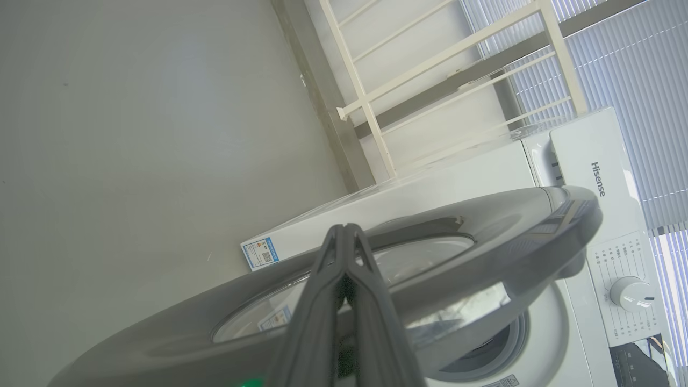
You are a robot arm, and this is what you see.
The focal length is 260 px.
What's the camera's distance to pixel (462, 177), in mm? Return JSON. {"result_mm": 401}
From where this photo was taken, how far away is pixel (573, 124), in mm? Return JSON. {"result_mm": 356}
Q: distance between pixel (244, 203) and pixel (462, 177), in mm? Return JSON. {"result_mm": 578}
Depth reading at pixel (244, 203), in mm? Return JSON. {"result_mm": 740}
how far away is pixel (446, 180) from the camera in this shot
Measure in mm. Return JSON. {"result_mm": 409}
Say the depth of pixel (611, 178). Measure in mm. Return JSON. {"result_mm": 361}
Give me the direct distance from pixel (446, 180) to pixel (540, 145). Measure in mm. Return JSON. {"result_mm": 138}
